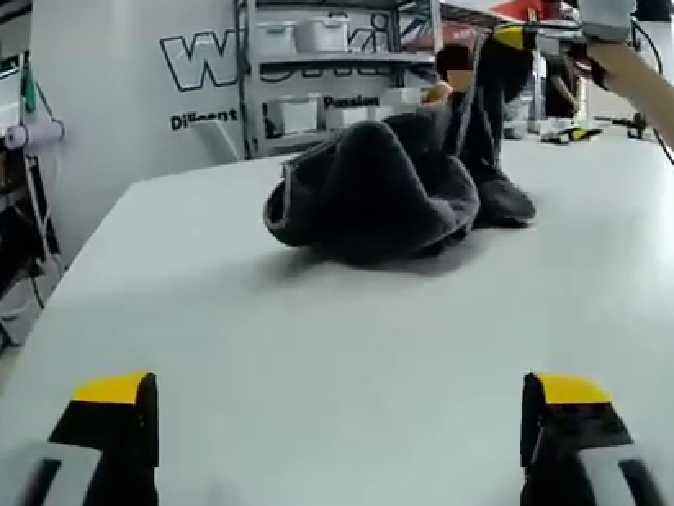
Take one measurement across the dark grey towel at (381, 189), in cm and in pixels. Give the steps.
Physical size ~ 21.4 cm
Edges: (263, 215), (466, 172)
Apparent size = sqrt((466 - 263)**2 + (215 - 172)**2) = 208 px
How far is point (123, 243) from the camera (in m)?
0.431
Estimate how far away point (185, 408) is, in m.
0.165
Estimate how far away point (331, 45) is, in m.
2.071
